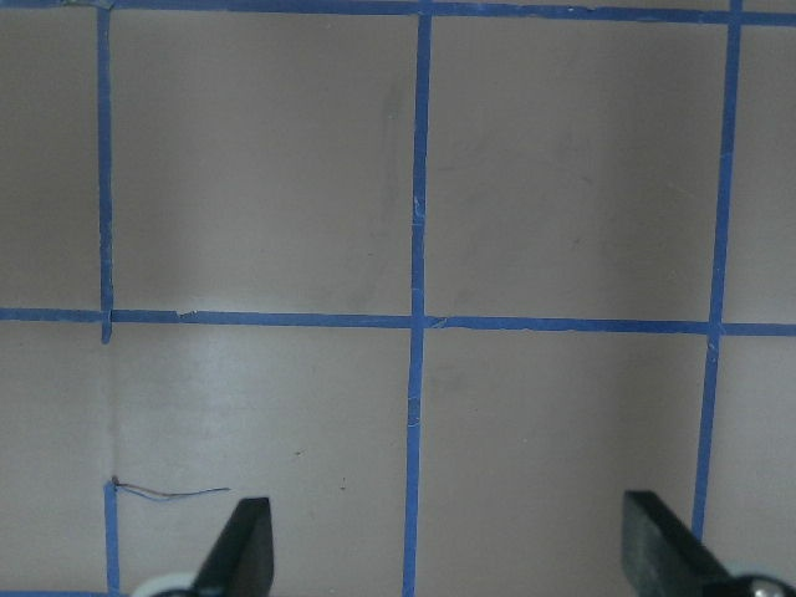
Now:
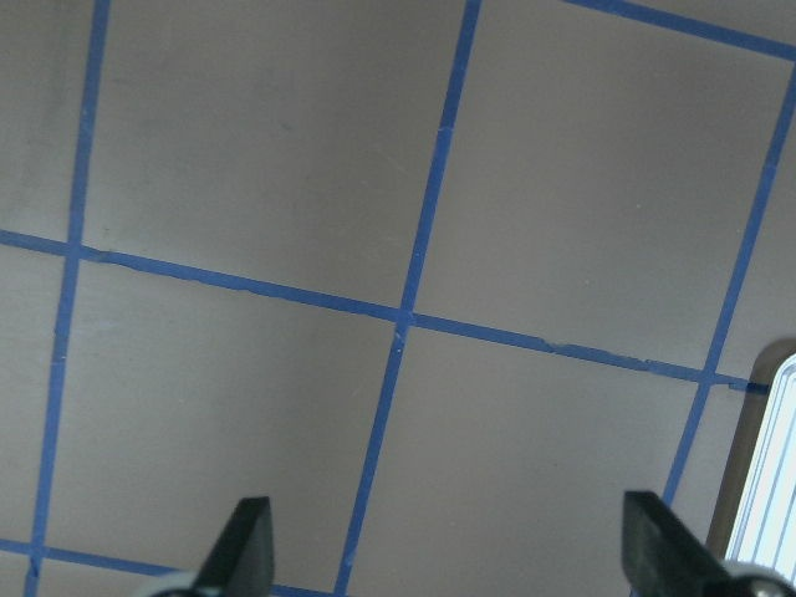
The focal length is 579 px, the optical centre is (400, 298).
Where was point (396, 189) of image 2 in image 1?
[690, 215]
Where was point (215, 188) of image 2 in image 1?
[533, 245]
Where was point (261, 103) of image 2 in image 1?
[564, 165]
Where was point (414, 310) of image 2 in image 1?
[723, 320]
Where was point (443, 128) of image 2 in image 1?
[724, 155]
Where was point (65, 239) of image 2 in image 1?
[410, 313]
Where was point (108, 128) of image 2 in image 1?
[438, 211]
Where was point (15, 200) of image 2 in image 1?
[365, 287]
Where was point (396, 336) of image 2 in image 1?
[709, 347]
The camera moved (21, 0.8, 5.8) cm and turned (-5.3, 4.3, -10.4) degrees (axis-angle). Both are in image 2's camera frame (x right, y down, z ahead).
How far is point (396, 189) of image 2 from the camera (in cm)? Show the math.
Match in image 1: (690, 215)
Lens distortion: small
Without the rotation = (690, 215) rotated by (5.3, -4.3, 10.4) degrees = (656, 213)
Parallax in x = 656 - 396 = 260 px
Pixels from centre = 656 - 400 = 256 px
Depth = (focal length * move right - pixels from centre * move ahead) / parallax = (579 * 21 - 256 * 5.8) / 260 = (12159 - 1484.8) / 260 = 10674.2 / 260 = 41.1 cm
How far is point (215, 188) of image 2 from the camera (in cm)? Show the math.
Match in image 1: (533, 245)
Lens distortion: small
Without the rotation = (533, 245) rotated by (5.3, -4.3, 10.4) degrees = (501, 213)
Parallax in x = 501 - 215 = 286 px
Pixels from centre = 501 - 400 = 101 px
Depth = (focal length * move right - pixels from centre * move ahead) / parallax = (579 * 21 - 101 * 5.8) / 286 = (12159 - 585.8) / 286 = 11573.2 / 286 = 40.5 cm
